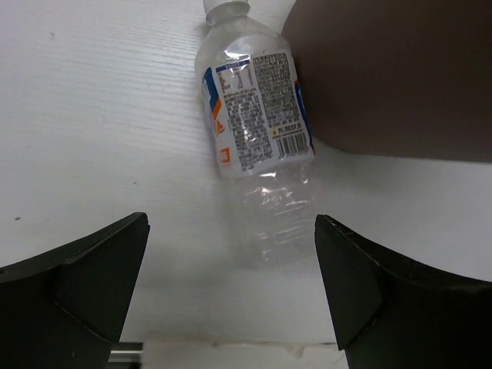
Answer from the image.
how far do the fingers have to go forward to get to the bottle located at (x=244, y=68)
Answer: Approx. 90 mm.
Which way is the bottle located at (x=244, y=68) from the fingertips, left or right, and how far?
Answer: 7 mm to the right.
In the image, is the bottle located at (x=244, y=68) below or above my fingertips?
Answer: Above.
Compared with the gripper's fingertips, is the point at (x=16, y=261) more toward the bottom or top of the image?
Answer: Bottom.
